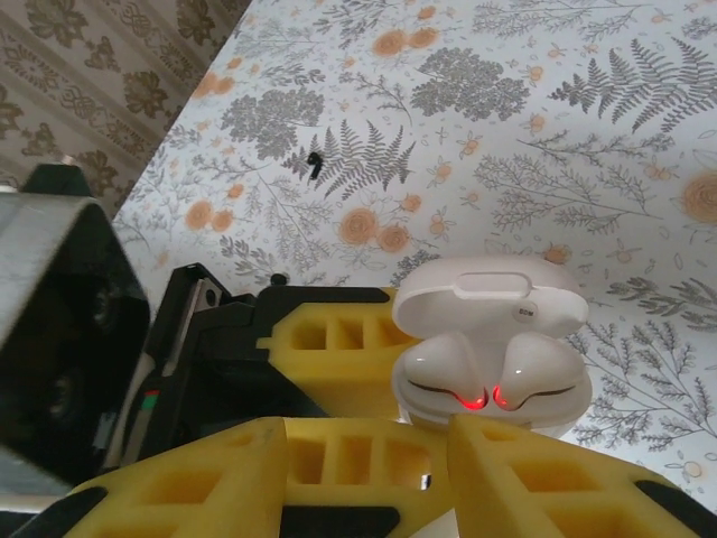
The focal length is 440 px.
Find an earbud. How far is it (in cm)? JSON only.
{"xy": [541, 367], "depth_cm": 9.3}
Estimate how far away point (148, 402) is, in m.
0.113
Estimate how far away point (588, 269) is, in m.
0.341
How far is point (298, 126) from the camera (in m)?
0.520
